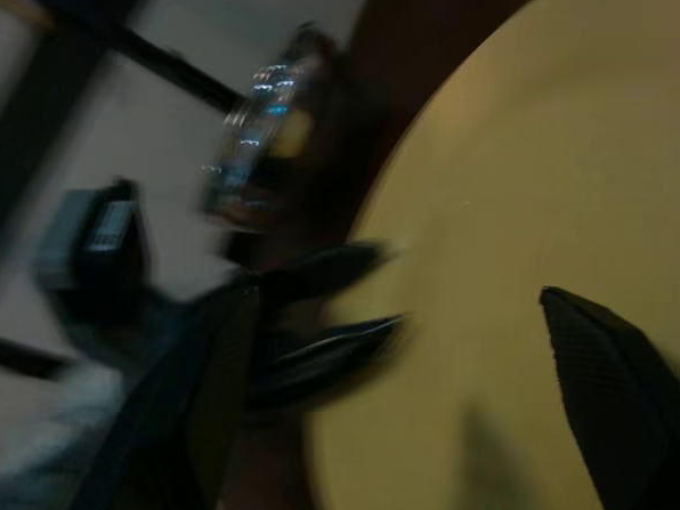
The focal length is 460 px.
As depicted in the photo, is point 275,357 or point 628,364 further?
point 275,357

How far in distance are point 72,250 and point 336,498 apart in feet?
0.42

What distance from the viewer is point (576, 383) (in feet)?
0.30

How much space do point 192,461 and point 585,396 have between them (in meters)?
0.07

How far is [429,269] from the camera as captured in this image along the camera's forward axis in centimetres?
20.3

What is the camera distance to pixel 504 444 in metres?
0.13

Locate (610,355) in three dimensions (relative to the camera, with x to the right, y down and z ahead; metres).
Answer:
(0.047, 0.017, 0.079)

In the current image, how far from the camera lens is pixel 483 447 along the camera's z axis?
13.5 centimetres

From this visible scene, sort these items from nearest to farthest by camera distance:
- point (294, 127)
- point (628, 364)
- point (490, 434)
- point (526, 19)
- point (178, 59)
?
point (628, 364)
point (490, 434)
point (526, 19)
point (294, 127)
point (178, 59)

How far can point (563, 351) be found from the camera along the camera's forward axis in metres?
0.10

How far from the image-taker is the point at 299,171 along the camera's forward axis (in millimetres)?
322

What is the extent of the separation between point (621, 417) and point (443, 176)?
157 millimetres

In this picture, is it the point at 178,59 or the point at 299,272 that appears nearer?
the point at 299,272

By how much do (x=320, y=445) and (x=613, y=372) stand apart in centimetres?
13.5

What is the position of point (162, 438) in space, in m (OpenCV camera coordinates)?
(-0.025, 0.026, 0.066)

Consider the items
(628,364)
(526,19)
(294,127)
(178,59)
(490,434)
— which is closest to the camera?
(628,364)

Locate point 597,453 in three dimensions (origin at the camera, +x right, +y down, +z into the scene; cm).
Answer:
(4.7, 3.6, 8.3)

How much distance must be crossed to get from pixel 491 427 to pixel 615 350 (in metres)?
0.07

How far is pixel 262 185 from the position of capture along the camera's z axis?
0.32m

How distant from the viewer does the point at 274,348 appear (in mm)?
212

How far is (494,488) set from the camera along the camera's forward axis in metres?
0.12

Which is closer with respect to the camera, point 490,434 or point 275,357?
point 490,434

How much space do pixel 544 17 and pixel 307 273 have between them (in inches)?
6.04
